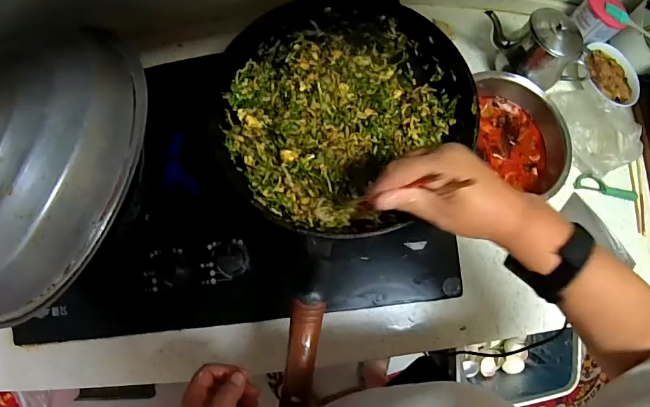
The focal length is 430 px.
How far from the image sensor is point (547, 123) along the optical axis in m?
0.629

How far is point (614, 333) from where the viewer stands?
0.294 m

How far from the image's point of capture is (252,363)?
58.3 cm

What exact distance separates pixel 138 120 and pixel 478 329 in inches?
21.24

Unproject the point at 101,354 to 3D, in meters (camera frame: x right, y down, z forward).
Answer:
(-0.358, 0.218, 0.585)

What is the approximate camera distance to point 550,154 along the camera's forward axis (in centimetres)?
62.8

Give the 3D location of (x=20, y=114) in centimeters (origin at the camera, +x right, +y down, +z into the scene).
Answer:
(-30.2, -10.5, 34.9)

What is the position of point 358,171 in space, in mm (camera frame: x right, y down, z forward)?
(40, -38, 518)

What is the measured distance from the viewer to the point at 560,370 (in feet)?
2.225

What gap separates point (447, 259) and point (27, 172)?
1.811 ft

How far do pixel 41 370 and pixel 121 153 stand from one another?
17.74 inches

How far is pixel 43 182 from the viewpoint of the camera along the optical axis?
0.338 m

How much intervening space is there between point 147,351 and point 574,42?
794 mm

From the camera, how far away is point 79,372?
58.3cm

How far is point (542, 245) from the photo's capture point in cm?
32.4

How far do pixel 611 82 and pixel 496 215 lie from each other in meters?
0.544

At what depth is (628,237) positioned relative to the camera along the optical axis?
2.083ft
